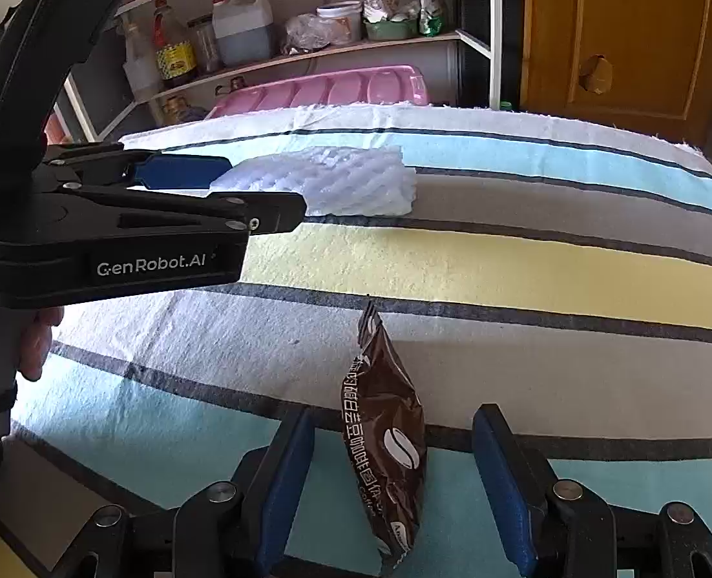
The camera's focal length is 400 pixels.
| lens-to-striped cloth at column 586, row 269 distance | 15.4 centimetres. |
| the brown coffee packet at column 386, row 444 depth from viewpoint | 10.3 centimetres. |
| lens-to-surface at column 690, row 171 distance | 19.9 centimetres. |
